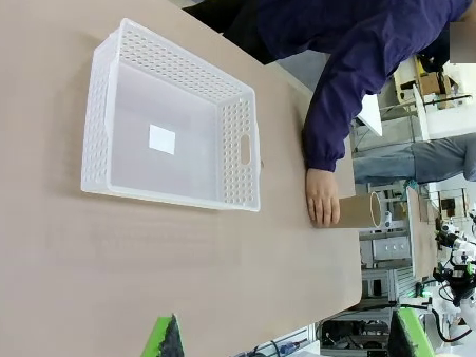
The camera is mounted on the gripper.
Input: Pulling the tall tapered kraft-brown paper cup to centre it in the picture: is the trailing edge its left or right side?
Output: Right
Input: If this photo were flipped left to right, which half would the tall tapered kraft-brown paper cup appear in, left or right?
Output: Left
